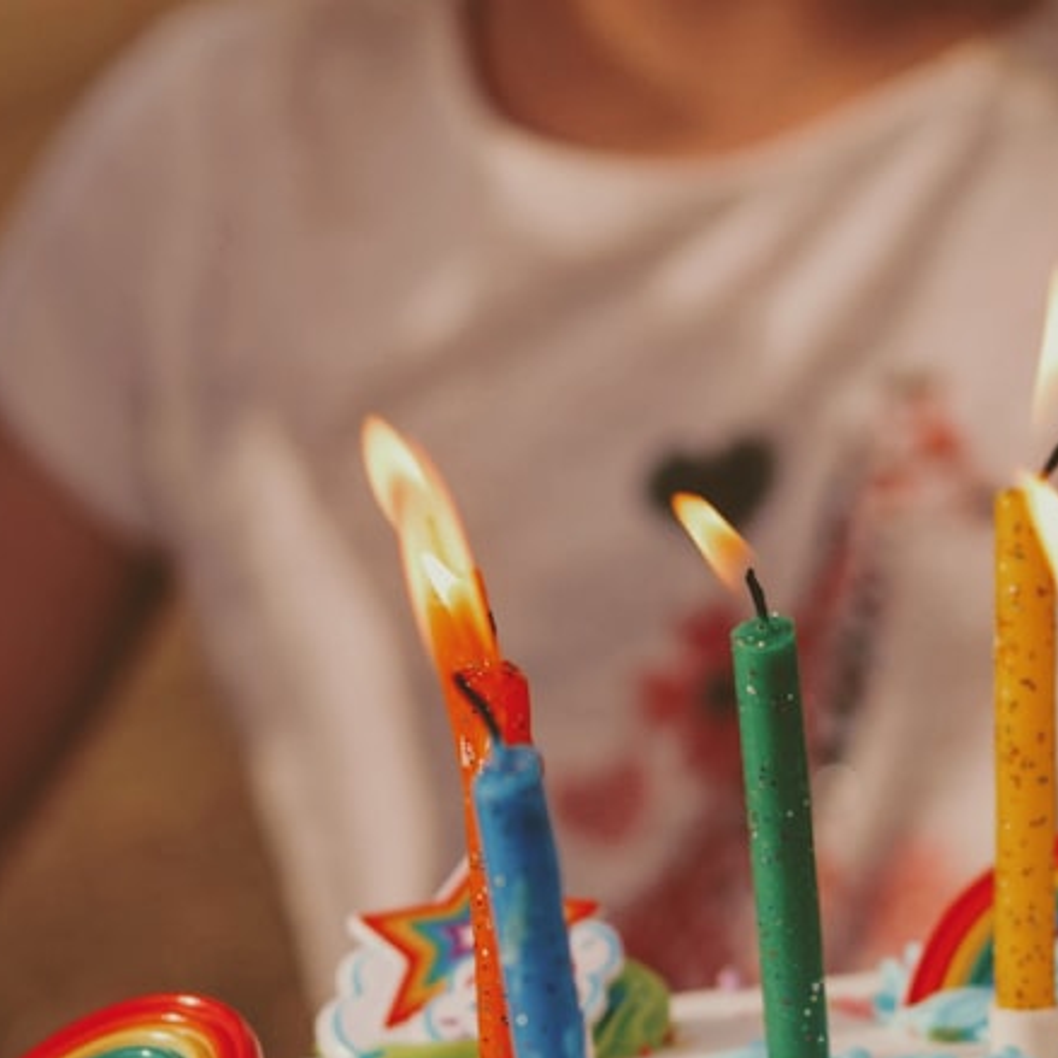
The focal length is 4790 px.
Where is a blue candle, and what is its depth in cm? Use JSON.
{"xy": [545, 1025], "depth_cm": 48.2}
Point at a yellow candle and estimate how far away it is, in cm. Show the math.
Position in the image: (1027, 707)
Endpoints: (1013, 1039), (1056, 273)
Apparent size = √((1056 − 1013)² + (1039 − 273)²) = 767 px
Physical size ≈ 9.2 cm
Distance = focal length × physical size / apparent size = 4790 × 9.2 / 767 = 57.5 cm
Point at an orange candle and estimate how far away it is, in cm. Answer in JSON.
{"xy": [466, 721], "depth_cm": 54.1}
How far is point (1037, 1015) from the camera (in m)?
0.589
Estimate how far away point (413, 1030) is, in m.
0.608
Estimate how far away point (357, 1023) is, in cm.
61.0
